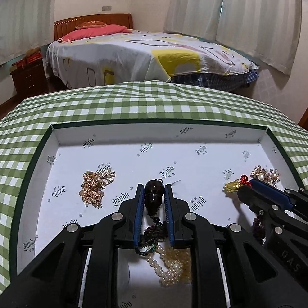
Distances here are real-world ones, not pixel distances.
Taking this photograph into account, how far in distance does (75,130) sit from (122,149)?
6.7 centimetres

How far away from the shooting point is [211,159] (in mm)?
179

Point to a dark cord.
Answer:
(152, 237)

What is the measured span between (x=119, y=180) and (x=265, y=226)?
14.5 cm

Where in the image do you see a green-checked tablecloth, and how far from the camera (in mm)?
(131,102), 242 mm

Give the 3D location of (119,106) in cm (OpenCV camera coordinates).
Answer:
(-5.9, -8.0, 23.5)

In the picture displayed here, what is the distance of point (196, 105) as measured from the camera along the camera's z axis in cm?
24.2

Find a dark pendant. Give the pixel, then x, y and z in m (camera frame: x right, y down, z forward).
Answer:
(154, 194), at (0.000, 0.034, 0.119)

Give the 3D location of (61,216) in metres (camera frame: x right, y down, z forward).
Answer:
(-0.093, 0.064, 0.116)

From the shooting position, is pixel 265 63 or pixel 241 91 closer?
pixel 265 63

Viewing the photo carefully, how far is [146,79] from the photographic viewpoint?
37.6 centimetres

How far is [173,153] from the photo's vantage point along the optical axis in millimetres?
180

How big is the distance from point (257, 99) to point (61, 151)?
179.0 centimetres

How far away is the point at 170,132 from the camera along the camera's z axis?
0.600 feet

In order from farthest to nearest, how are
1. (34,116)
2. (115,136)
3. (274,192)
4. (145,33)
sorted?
(145,33) > (34,116) > (115,136) > (274,192)

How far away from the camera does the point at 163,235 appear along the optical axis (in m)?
0.11

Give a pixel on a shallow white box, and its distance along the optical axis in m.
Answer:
(202, 166), 0.171 m

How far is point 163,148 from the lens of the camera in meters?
0.18

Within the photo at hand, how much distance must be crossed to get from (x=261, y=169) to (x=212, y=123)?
0.315 feet

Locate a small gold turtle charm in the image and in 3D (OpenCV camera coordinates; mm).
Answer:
(232,186), at (85, 36, 141)

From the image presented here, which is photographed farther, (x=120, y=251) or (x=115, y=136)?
(x=115, y=136)

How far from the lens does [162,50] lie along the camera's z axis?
1.157 feet
